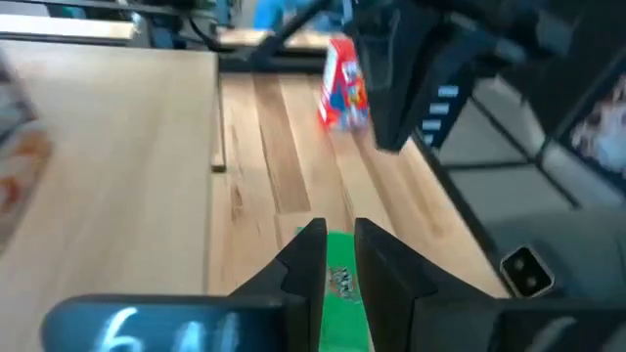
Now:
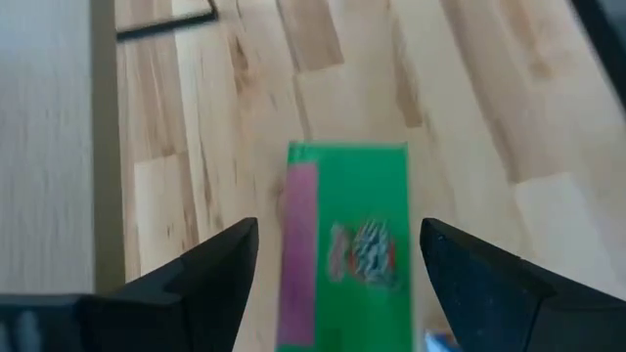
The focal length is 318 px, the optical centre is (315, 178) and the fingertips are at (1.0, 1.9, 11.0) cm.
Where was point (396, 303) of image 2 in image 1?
[359, 310]
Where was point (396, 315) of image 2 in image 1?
[359, 317]
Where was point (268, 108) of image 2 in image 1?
[254, 234]
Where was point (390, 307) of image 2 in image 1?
[353, 311]
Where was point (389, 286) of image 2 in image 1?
[353, 299]
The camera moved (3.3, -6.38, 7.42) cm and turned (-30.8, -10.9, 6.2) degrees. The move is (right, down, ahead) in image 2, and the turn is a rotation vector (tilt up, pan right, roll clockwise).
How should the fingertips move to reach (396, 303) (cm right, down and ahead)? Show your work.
Match in image 1: (359, 310)
Lens distortion: small
With the camera's turn undone = (359, 310) rotated by (30.8, 10.9, -6.2) degrees = (424, 125)
Parallax in y = 125 - 303 = -178 px
Pixels from centre = 125 - 178 = -53 px
Depth = (focal length · move down - pixels from centre · move ahead) / parallax = (318 · (-6.38) - (-53) · 7.42) / (-178) = (-2028.84 - (-393.26)) / (-178) = -1635.58 / (-178) = 9.2 cm
Right of the camera = (x - centre x) · depth / focal length = (396 - 315) · 9.2 / 318 = 2.3 cm
Down from the camera = (y - centre y) · depth / focal length = (303 - 178) · 9.2 / 318 = 3.6 cm
From the fingertips = (right, down, depth) - fingertips = (2.3, 3.6, 9.2) - (1.0, 1.9, 11.0) = (1.3, 1.7, -1.8) cm
Between the fingers? maybe
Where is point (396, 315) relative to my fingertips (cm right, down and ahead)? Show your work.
Match in image 1: (359, 317)
Lens distortion: small
With the camera's turn undone = (359, 317) rotated by (30.8, 10.9, -6.2) degrees = (424, 131)
Parallax in y = 131 - 315 = -184 px
Pixels from centre = 131 - 178 = -47 px
Depth = (focal length · move down - pixels from centre · move ahead) / parallax = (318 · (-6.38) - (-47) · 7.42) / (-184) = (-2028.84 - (-348.74)) / (-184) = -1680.1 / (-184) = 9.1 cm
Right of the camera = (x - centre x) · depth / focal length = (396 - 315) · 9.1 / 318 = 2.3 cm
Down from the camera = (y - centre y) · depth / focal length = (315 - 178) · 9.1 / 318 = 3.9 cm
From the fingertips = (right, down, depth) - fingertips = (2.3, 3.9, 9.1) - (1.0, 1.9, 11.0) = (1.3, 2.0, -1.9) cm
Between the fingers? maybe
